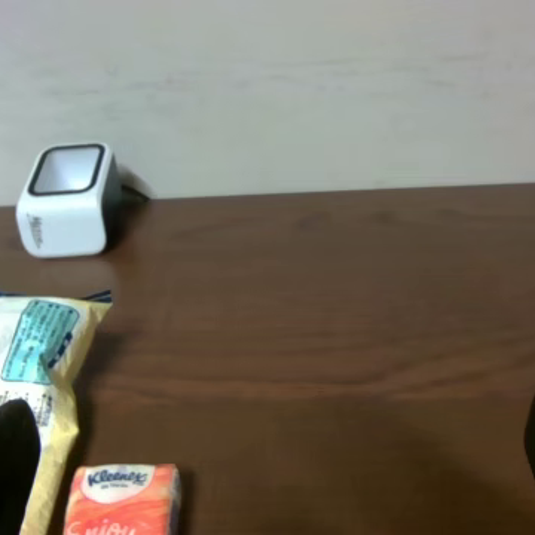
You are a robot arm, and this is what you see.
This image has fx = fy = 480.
Prompt: The orange tissue pack sideways from the fingers: how far?
Response: 0.071 metres to the left

Prompt: Tell me how far into the scene the orange tissue pack sits, measured from the camera.
Response: Approximately 0.227 metres

Prompt: What's the tool-frame vertical offset between the gripper's line and the orange tissue pack?
Response: 0.123 metres down

